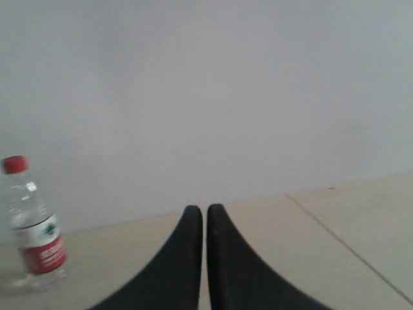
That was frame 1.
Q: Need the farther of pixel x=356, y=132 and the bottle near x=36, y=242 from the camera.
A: Farther: pixel x=356, y=132
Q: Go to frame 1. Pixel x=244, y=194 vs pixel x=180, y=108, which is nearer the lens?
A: I'd say pixel x=180, y=108.
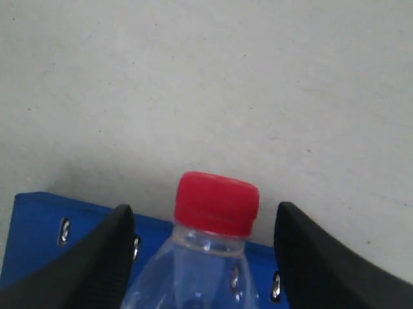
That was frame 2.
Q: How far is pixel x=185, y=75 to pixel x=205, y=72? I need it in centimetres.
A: Straight line: 1.2 cm.
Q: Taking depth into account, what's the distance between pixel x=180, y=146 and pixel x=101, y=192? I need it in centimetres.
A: 5.5 cm or so.
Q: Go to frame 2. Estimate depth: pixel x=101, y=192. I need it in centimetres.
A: 18.9 cm.
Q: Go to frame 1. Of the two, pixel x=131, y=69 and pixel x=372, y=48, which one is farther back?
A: pixel x=372, y=48
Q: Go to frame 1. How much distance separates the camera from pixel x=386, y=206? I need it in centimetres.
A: About 72.7 cm.
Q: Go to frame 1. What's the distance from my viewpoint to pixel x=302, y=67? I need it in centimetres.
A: Maybe 69.7 cm.
